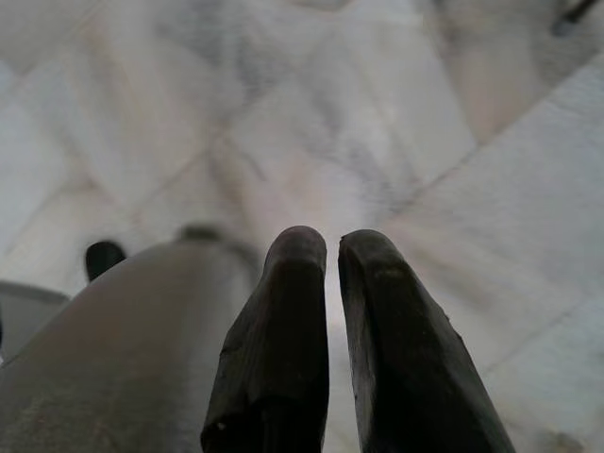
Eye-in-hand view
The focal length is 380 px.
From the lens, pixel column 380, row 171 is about six hundred thirty-five millimetres away.
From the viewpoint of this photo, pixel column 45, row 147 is six hundred six millimetres away.
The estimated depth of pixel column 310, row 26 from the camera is six hundred eleven millimetres.
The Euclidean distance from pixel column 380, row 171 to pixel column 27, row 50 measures five hundred ninety-one millimetres.
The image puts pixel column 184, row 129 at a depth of six hundred fourteen millimetres.
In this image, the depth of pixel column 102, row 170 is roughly six hundred fourteen millimetres.
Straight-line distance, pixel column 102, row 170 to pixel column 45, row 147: ninety-four millimetres.
